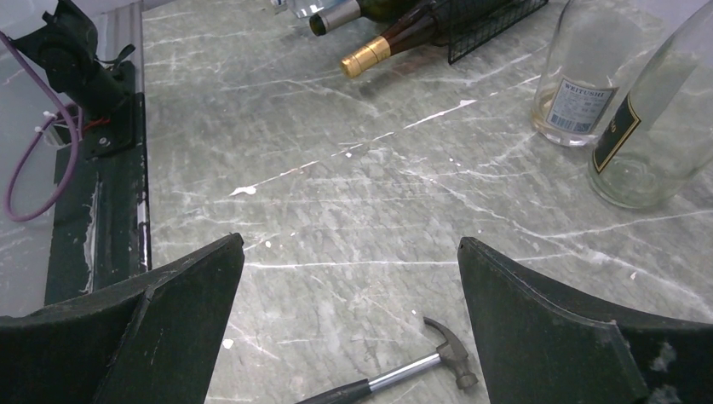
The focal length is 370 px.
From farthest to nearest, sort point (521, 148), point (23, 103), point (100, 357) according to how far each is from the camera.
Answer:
point (23, 103)
point (521, 148)
point (100, 357)

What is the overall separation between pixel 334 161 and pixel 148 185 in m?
0.246

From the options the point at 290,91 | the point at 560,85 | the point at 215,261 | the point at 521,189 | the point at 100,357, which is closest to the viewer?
the point at 100,357

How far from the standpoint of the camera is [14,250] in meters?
0.458

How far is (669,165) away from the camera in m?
0.299

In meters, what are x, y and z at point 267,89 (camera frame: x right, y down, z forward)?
(-0.130, -0.165, 0.539)

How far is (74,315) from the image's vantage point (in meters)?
0.070

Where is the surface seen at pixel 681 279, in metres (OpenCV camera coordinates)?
(0.290, 0.070, 0.322)

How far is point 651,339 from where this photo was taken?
0.049 m

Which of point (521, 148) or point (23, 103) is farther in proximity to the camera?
point (23, 103)

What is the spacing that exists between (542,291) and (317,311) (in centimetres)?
29.9

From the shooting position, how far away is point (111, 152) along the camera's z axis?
1.679 ft

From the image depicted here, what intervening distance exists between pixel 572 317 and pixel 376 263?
0.310 m

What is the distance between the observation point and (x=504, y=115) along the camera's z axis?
0.446 meters

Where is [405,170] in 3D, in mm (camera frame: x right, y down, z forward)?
(57, -36, 428)

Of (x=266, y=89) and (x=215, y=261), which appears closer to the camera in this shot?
(x=215, y=261)

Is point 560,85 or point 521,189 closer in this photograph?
point 560,85

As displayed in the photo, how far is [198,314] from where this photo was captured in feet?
0.367

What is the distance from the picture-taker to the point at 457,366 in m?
0.307

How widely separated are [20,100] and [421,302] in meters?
0.725

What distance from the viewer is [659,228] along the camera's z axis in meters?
0.347

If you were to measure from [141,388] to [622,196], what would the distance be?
1.341ft

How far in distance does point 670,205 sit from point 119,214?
24.19 inches
